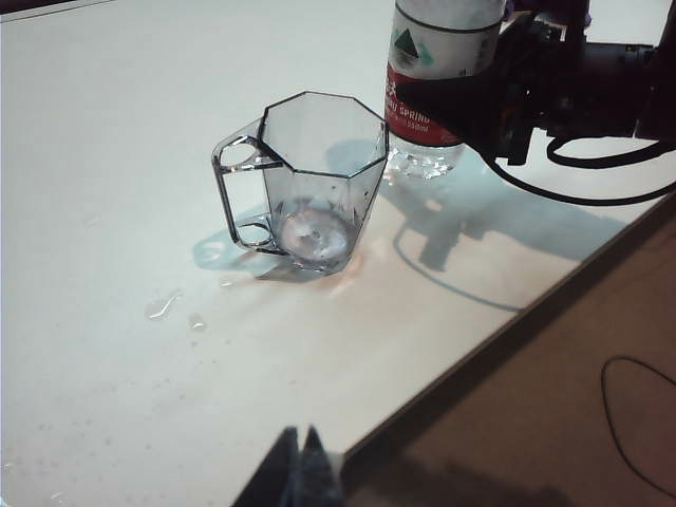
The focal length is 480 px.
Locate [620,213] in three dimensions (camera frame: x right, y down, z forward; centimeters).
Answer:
(24.2, -3.6, 42.6)

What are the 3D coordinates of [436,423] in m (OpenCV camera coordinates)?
(0.146, 0.274, 0.782)

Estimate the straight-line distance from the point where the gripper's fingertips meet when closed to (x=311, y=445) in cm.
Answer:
19.1

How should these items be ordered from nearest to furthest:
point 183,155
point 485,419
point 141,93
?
point 183,155 → point 141,93 → point 485,419

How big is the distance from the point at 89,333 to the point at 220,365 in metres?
0.085

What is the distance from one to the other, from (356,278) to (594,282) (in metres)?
0.780

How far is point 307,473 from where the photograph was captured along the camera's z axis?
87mm

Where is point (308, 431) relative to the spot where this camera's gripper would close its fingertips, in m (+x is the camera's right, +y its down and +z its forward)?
(-0.013, 0.065, 0.185)

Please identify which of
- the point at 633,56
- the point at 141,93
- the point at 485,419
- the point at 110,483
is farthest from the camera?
the point at 485,419

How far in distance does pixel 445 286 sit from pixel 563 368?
2.295 ft

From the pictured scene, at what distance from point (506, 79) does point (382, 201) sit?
13.9cm

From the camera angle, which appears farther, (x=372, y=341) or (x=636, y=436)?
(x=636, y=436)

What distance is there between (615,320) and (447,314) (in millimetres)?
838

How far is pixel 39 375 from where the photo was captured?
0.281 m

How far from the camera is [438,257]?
371mm

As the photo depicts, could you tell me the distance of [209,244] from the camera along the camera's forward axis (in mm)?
354

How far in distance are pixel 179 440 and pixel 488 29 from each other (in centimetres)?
30.6

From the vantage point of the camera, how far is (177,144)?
0.415 meters

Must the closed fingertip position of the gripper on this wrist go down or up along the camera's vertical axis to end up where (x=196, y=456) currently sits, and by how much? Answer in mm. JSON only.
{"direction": "down", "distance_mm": 73}

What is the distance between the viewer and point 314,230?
1.011 ft

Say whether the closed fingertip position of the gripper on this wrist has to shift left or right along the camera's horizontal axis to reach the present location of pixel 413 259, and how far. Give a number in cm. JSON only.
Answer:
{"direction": "right", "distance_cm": 6.0}

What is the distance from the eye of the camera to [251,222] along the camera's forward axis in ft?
1.180

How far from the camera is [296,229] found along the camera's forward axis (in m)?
0.308

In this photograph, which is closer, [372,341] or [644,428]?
[372,341]

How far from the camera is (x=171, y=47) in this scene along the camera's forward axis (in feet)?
1.654

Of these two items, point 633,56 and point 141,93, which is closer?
point 633,56

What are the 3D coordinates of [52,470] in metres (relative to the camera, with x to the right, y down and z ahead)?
(-0.155, 0.113, 0.252)
